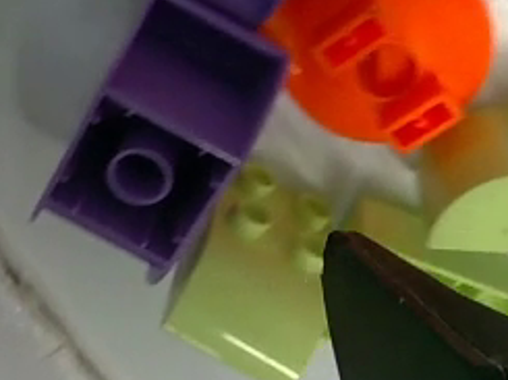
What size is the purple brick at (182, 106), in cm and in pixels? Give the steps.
True size: about 5.2 cm
Opposite edges: (107, 240), (231, 22)
Size in pixels = sqrt((231 - 107)^2 + (240 - 22)^2) = 251 px
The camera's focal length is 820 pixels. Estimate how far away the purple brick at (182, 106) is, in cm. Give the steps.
Depth = focal length * true size / size in pixels = 820 * 5.2 / 251 = 17.0 cm
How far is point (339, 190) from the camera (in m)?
0.203
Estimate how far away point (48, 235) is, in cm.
22.8
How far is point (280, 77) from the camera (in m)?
0.160
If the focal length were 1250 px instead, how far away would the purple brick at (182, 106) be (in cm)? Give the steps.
Depth = focal length * true size / size in pixels = 1250 * 5.2 / 251 = 25.9 cm
